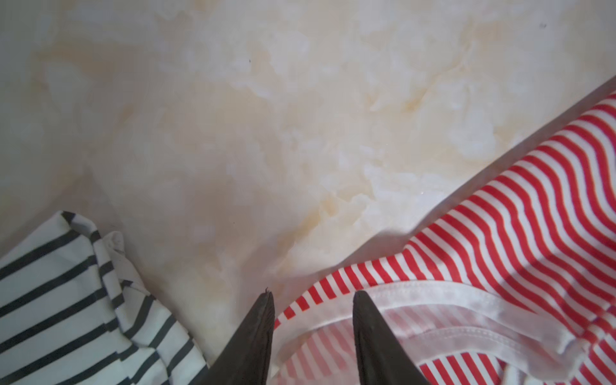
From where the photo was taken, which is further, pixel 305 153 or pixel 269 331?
pixel 305 153

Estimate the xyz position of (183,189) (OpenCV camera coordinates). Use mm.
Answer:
(-84, 2, 142)

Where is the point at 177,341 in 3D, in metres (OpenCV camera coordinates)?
(-0.084, 0.092, 0.137)

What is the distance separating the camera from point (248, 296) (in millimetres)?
148

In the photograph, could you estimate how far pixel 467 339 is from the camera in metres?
0.143

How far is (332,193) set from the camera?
0.139m

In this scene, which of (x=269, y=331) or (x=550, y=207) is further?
(x=550, y=207)

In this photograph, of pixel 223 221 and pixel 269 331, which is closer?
pixel 269 331

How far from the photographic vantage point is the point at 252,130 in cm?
13.7

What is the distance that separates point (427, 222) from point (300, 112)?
0.344 ft

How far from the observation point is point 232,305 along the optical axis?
0.149 metres

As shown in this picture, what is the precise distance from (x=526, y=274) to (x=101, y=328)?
0.863 feet

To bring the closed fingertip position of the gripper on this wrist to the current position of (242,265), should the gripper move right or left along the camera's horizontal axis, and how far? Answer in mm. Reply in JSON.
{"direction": "left", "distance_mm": 45}

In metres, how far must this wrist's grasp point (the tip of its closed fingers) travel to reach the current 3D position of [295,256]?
0.051

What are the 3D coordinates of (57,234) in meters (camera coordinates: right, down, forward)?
(-0.143, 0.026, 0.122)

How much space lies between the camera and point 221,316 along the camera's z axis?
15.0 centimetres

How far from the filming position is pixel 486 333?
0.466 ft

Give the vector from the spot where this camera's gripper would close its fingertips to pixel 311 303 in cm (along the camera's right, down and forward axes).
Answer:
(0.2, 1.9, 4.2)

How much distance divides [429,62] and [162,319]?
223mm

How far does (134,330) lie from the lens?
12.9 centimetres

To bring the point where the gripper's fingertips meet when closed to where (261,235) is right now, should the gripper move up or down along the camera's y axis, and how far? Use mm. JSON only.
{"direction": "up", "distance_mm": 20}

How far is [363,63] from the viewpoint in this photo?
0.430 feet

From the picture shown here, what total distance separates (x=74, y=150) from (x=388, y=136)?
20.4 centimetres

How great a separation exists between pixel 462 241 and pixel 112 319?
0.704 feet

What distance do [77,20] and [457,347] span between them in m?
0.313
